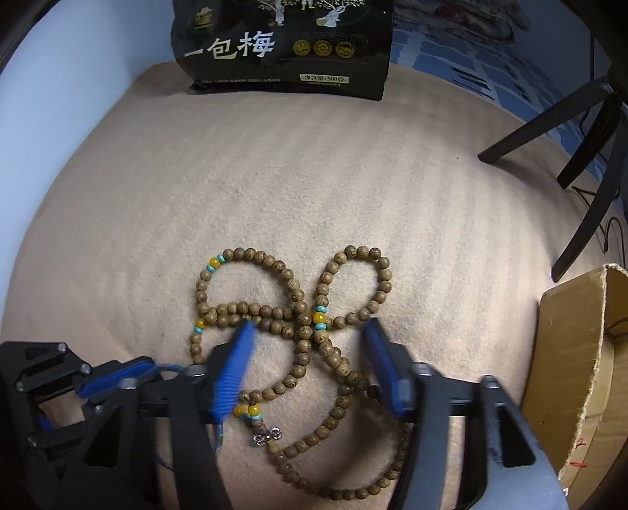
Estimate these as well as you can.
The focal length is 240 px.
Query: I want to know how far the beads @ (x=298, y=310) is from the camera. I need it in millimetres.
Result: The camera is 115 mm from the beads @ (x=298, y=310).
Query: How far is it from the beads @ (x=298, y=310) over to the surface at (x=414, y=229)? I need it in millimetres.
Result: 82 mm
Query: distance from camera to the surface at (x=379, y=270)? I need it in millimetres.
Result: That's 125 mm.
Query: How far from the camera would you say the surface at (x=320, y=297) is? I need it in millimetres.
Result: Close to 117 mm.
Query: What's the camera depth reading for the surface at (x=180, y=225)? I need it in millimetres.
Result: Close to 148 mm.
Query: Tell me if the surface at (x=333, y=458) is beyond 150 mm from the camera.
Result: no
